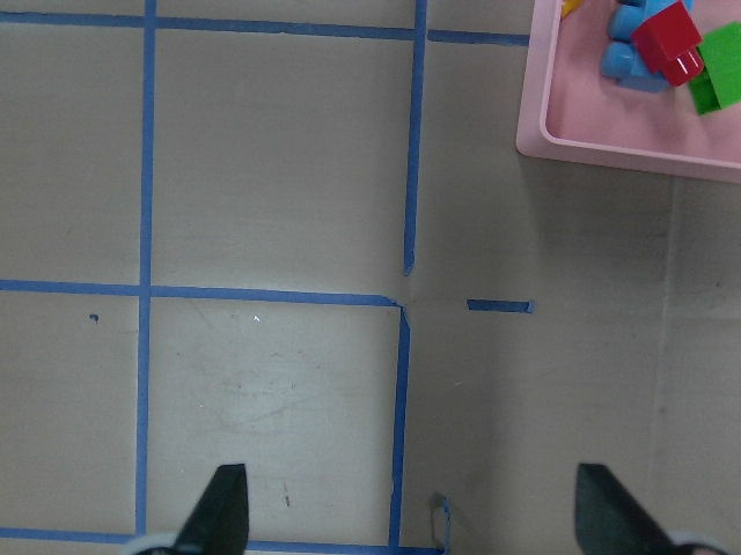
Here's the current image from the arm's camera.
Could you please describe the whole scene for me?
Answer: The view looks down on a grayish surface where strips of blue tape form a partial grid. A pink bin in the upper right corner holds toy bricks in colors such as red, blue and green. Two dark gripper fingertips are visible along the bottom edge, with nothing between them but the surface and a bit of tape.
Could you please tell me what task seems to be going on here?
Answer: Picking or placing toy bricks
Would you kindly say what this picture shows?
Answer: A gripper is held above a grayish surface marked with blue tape lines, with a pink bin of colorful toy bricks at the upper right.
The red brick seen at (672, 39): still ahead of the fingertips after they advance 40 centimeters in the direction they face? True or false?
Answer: False
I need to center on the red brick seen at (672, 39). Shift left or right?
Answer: Right
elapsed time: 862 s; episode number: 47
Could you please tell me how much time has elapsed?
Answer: 862 s
